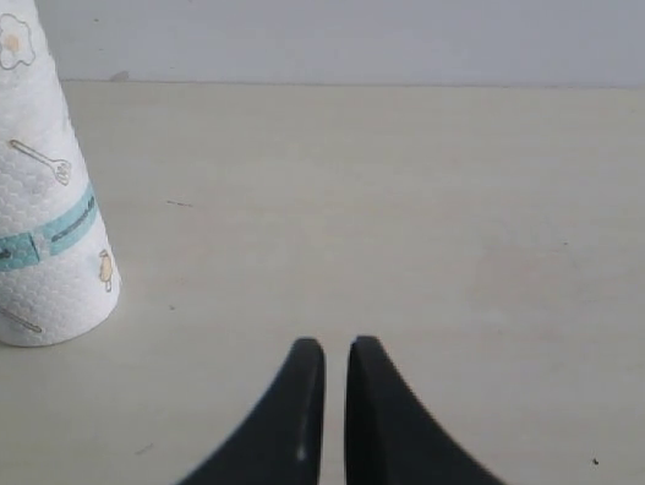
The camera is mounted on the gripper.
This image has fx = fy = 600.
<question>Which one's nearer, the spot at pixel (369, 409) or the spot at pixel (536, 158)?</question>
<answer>the spot at pixel (369, 409)</answer>
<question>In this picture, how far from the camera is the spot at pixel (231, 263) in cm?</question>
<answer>roughly 41.5 cm</answer>
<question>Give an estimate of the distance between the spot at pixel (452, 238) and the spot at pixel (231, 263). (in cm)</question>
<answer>roughly 16.0 cm</answer>
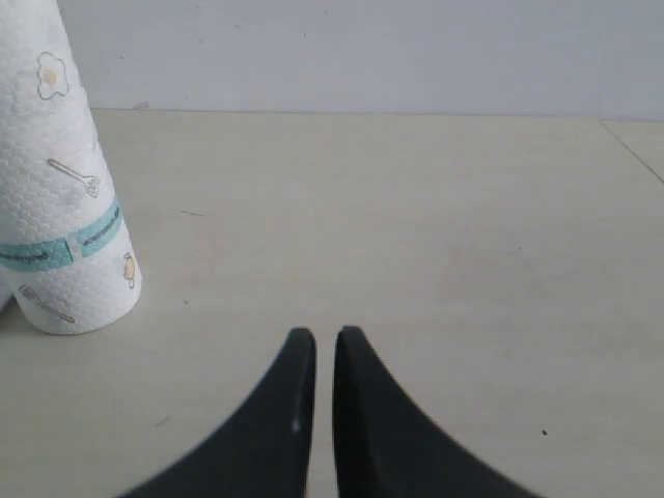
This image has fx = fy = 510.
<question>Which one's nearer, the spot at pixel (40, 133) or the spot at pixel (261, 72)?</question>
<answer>the spot at pixel (40, 133)</answer>
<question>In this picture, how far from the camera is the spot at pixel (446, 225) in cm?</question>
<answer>roughly 46.6 cm</answer>
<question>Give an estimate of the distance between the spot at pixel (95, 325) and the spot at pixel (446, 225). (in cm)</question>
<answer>roughly 29.7 cm</answer>
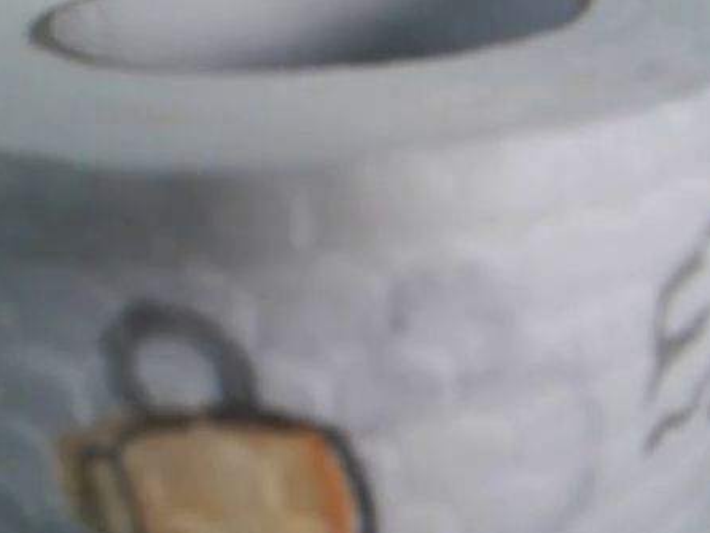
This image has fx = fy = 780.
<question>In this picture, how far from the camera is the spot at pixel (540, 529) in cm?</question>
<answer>roughly 6.1 cm</answer>
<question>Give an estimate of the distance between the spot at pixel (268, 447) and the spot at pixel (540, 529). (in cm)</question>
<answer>roughly 2.2 cm</answer>
